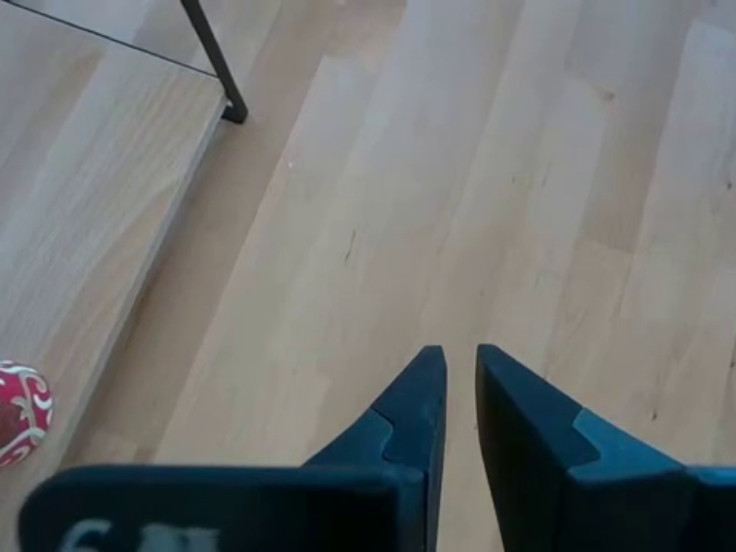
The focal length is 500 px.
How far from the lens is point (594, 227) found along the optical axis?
376 mm

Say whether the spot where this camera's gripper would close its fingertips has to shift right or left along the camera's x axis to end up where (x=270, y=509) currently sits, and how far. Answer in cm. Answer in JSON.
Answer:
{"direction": "left", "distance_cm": 2.6}

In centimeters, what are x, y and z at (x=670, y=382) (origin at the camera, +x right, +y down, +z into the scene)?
(22.8, 8.0, 35.3)

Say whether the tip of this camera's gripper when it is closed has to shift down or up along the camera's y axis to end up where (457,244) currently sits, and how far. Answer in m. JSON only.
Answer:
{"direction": "up", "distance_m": 0.044}

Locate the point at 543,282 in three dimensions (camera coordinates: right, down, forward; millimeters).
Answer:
(134, 5, 368)

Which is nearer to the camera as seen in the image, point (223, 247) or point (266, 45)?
point (223, 247)

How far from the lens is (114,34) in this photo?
0.41 m

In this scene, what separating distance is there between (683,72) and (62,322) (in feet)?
1.67

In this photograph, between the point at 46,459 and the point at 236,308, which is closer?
the point at 46,459

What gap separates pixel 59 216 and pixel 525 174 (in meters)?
0.33

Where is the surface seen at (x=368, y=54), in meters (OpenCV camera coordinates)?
(0.001, -0.180, 0.404)

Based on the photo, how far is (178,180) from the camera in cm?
33.6

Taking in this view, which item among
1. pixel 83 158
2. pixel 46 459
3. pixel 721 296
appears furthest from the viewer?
pixel 721 296

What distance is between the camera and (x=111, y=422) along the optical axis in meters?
0.35

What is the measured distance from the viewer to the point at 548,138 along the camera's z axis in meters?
0.39

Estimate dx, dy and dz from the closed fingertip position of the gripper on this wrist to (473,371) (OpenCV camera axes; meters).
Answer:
(0.057, 0.049, 0.247)

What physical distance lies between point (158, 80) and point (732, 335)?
0.46 m

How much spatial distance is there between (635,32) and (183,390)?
464 mm

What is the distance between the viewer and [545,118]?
15.49 inches

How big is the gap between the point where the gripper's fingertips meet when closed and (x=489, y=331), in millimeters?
263

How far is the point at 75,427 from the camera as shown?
347 mm

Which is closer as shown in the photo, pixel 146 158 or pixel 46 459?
pixel 46 459

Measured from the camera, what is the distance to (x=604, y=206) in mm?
379

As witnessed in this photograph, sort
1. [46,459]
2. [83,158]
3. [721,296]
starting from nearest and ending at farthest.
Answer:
[46,459] < [83,158] < [721,296]

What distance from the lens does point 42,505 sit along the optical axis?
0.125ft

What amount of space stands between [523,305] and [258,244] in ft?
0.66

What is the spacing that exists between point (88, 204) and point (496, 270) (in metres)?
0.28
